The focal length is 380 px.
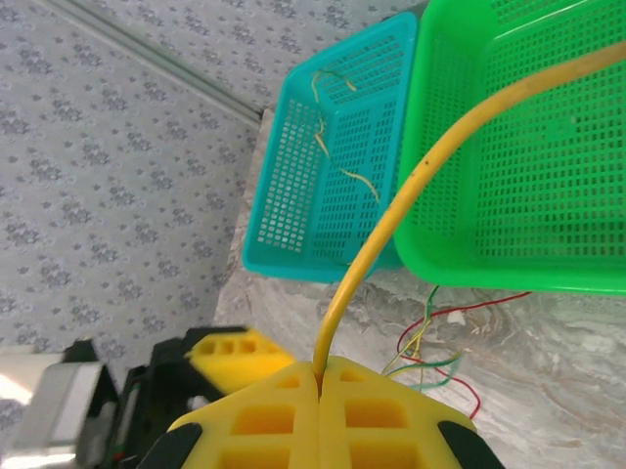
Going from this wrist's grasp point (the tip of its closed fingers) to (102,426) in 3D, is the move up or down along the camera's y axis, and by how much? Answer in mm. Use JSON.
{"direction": "down", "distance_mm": 50}

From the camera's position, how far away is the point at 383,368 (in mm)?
481

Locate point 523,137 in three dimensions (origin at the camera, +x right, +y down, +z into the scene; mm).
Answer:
(237, -111, 429)

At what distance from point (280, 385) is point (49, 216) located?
29.19 inches

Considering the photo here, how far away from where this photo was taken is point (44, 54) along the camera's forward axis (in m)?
0.661

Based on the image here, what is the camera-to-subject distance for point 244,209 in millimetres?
835

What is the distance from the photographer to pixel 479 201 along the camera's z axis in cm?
44.6

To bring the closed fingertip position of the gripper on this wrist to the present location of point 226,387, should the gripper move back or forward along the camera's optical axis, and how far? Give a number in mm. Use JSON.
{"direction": "forward", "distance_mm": 140}

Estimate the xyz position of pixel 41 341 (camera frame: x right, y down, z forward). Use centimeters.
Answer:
(-46.8, 18.3, 64.8)

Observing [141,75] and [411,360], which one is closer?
[411,360]

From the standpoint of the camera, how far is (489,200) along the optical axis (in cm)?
43.7

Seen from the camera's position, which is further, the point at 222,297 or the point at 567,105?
the point at 222,297

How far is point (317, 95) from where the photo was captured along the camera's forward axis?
2.188ft

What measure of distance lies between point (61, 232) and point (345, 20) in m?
0.608

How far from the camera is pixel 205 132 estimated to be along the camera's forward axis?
0.871 m

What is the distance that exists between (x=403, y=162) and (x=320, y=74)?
11.17 inches

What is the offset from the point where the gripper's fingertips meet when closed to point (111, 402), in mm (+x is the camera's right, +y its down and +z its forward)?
(-99, 45, 89)

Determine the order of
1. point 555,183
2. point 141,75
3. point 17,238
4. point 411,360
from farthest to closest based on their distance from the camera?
1. point 141,75
2. point 17,238
3. point 411,360
4. point 555,183

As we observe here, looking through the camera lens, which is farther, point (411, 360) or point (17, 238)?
point (17, 238)

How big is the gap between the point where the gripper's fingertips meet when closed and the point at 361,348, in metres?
0.442

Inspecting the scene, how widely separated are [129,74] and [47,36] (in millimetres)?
139

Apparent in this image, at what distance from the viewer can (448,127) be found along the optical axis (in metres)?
0.458

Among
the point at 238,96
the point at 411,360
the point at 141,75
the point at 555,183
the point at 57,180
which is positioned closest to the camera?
the point at 555,183

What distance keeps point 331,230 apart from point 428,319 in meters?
0.222

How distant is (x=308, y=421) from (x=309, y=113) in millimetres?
653

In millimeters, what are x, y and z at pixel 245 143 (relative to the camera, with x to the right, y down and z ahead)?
(-169, -227, 943)

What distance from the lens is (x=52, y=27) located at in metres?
0.669
